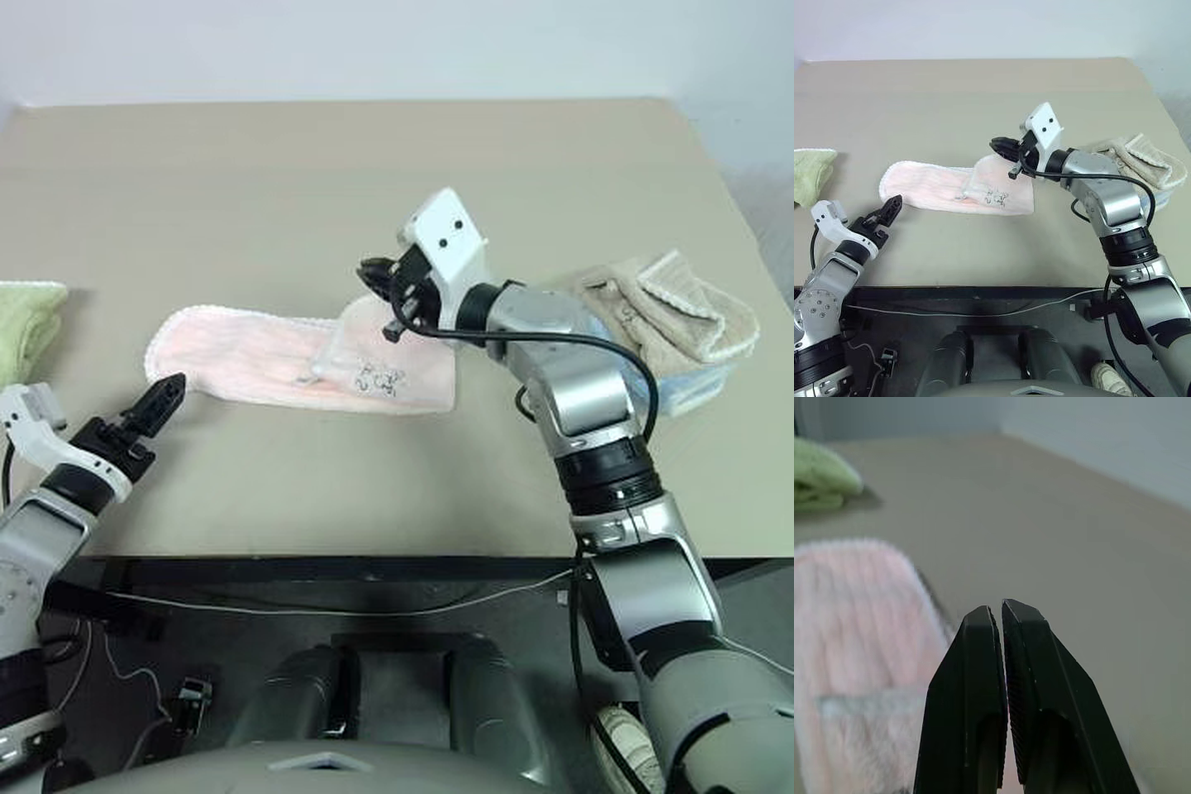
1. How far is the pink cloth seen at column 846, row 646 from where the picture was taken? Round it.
about 22 cm
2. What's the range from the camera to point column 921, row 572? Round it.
about 31 cm
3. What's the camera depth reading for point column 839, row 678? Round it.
about 20 cm
